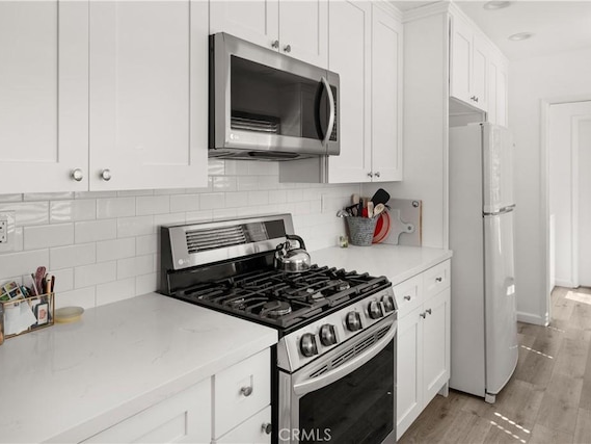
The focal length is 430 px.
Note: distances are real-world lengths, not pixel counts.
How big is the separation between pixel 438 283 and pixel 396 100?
1.21 meters

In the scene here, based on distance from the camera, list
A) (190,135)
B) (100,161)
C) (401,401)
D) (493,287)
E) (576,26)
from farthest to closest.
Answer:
(576,26) → (493,287) → (401,401) → (190,135) → (100,161)

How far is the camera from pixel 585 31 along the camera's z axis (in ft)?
10.6

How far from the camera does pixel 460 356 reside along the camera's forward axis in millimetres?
2757

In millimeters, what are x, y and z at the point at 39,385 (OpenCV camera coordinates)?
(-594, 380, 1027)

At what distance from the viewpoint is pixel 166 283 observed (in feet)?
5.77

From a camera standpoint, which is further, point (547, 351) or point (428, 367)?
point (547, 351)

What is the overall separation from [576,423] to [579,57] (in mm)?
3041

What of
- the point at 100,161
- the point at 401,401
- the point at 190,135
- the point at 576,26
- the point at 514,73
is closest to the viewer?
the point at 100,161

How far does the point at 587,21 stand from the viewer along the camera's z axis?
303 centimetres

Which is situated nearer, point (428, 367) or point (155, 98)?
point (155, 98)

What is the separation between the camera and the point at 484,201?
2631mm

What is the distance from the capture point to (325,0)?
213cm

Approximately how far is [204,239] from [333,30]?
1.24 metres

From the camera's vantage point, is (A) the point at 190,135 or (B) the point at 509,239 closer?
(A) the point at 190,135

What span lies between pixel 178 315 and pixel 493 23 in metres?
2.97

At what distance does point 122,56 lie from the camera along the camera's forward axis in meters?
1.29

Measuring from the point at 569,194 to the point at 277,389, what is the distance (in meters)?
5.13

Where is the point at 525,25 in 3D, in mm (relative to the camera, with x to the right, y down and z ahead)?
(1679, -1435, 3107)

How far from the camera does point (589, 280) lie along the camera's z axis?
518 centimetres

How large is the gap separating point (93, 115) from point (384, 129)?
1.86 meters

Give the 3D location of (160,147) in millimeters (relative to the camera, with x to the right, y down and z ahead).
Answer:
(-437, -242, 1417)

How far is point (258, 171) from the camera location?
2.25 meters
